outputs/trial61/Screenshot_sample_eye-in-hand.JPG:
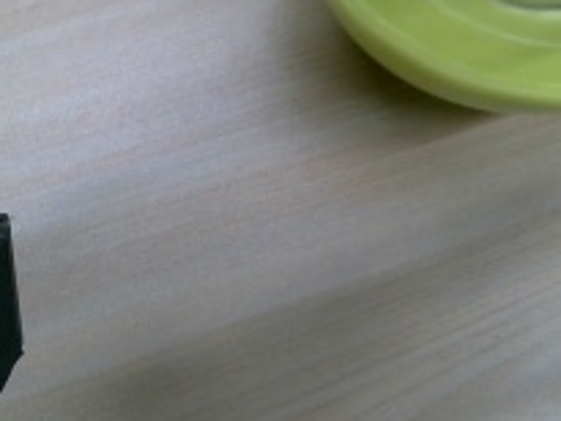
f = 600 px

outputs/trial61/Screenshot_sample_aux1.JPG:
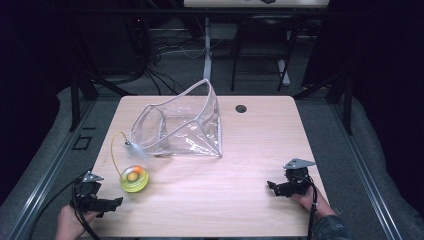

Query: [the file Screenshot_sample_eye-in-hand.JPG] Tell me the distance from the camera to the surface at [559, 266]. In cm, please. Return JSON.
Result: {"result_cm": 14}
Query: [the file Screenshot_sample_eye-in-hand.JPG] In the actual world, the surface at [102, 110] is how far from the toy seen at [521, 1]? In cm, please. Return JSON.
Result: {"result_cm": 9}
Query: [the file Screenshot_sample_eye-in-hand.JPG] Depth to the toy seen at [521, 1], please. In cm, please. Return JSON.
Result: {"result_cm": 10}
